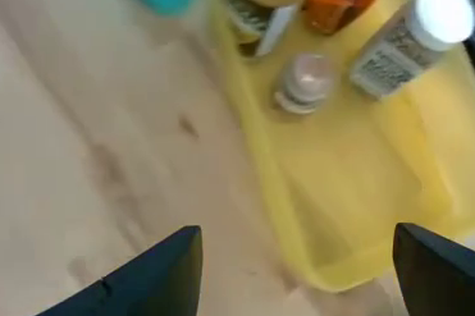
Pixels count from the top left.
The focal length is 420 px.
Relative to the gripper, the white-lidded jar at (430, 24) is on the right.
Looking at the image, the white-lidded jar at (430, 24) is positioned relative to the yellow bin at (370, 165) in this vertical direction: up.
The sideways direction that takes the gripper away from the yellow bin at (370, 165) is left.
